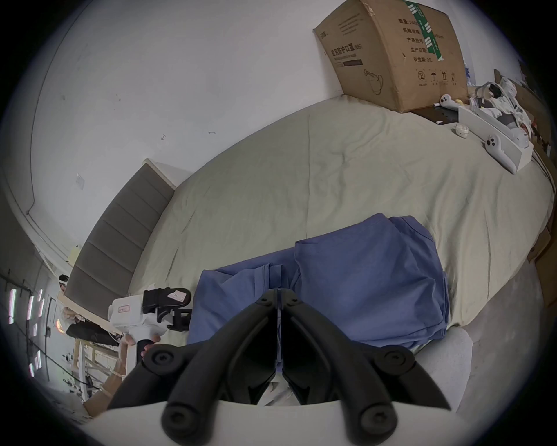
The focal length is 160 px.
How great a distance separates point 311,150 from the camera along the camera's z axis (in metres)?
0.482

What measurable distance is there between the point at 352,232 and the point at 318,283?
0.317ft

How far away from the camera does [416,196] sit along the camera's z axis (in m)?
0.229

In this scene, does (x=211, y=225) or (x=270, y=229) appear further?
(x=211, y=225)

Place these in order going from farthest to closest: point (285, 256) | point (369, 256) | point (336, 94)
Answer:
point (336, 94) → point (285, 256) → point (369, 256)

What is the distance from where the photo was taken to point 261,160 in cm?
60.3

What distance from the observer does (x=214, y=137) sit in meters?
1.002

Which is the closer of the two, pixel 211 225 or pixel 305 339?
pixel 305 339

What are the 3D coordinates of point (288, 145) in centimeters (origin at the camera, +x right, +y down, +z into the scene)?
(4.0, -29.5, 58.1)

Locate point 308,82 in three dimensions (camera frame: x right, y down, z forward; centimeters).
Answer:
(18.7, -88.4, 77.6)

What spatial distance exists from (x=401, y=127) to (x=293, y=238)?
476 millimetres

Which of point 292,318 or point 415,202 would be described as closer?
point 292,318

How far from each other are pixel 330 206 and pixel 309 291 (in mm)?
172

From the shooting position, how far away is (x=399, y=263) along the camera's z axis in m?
0.180

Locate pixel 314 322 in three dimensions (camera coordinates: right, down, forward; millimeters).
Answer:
(17, 46, 67)

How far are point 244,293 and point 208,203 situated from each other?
0.447 m

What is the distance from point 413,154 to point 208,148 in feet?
3.933

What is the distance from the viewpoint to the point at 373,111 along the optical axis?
1.580 ft

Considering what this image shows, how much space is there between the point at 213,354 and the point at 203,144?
1.270 meters

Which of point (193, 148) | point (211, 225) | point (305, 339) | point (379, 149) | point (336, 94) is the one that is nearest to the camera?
point (305, 339)

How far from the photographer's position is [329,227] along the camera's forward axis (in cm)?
28.7

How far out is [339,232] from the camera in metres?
0.260

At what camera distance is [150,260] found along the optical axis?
60.8cm
